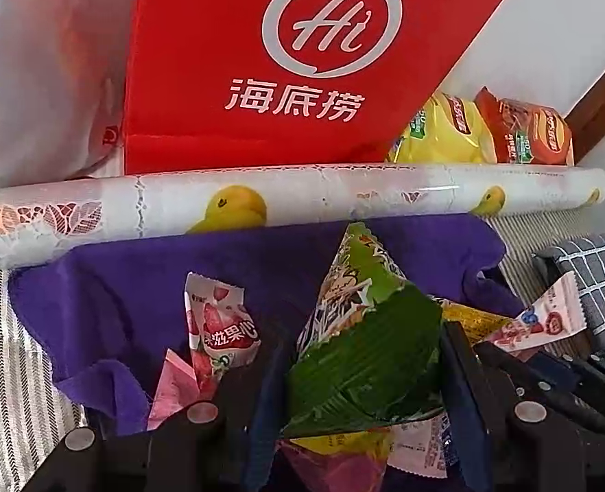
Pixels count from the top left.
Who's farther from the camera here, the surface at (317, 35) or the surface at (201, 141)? the surface at (201, 141)
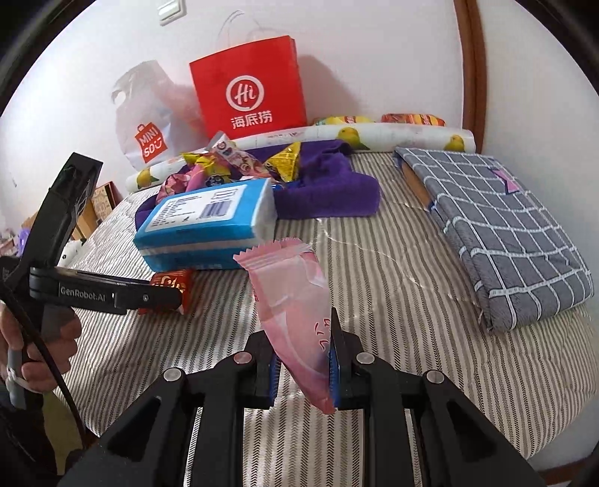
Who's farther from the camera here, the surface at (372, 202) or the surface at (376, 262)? the surface at (372, 202)
